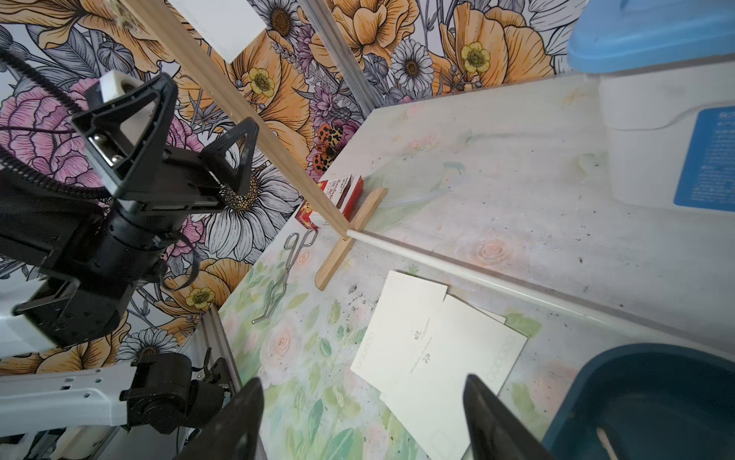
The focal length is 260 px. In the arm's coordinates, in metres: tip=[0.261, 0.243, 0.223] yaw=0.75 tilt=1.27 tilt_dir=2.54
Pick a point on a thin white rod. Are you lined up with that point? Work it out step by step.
Thin white rod: at (477, 275)
Where the gripper would land if lowered vertically: (498, 449)
Error right in the image: about 0.031 m (measured parallel to the ground, though from here the point appears left of the landing spot)
Error up in the image: about 0.148 m
Image right, in the arm's axes = (cos(yaw), sin(yaw)) = (cos(0.75), sin(0.75)) = (0.732, 0.682)
Image up, in the arm's axes = (-sin(yaw), cos(yaw)) = (-0.682, 0.732)
Move = error right * image right + error up * image up = 0.031 * (0.732, 0.682) + 0.148 * (-0.682, 0.732) = (-0.078, 0.129) m
New position = tip + move = (0.261, 0.243) + (-0.078, 0.129) = (0.183, 0.372) m
Length of the move = sqrt((-0.078)^2 + 0.129^2) = 0.151 m
Lined up (within 0.02 m)? 0.151 >= 0.02, so no
